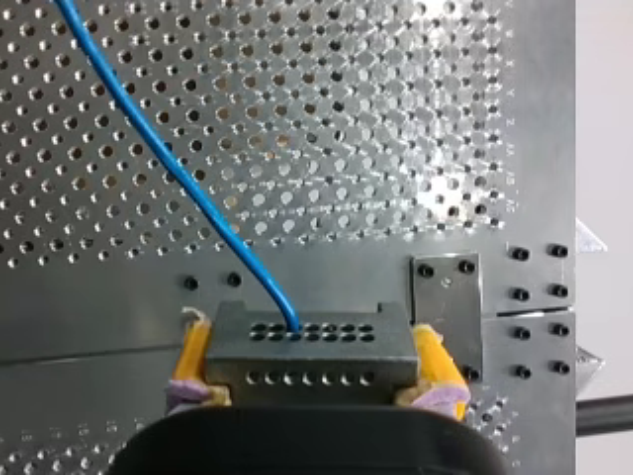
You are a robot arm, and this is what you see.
Less than 71 centimeters between the lens and pixel (564, 200)? Yes or no?
Answer: yes
Would pixel (163, 250) be more than 20 centimeters from the camera in this shot? Yes or no?
Answer: yes
Estimate the distance between the camera and pixel (48, 50).
Answer: 39.1 centimeters
Depth of pixel (469, 349) from the viewer?
Answer: 44.3 centimeters
Is distance camera to pixel (74, 113) smaller than 20 centimeters? Yes or no?
Answer: no
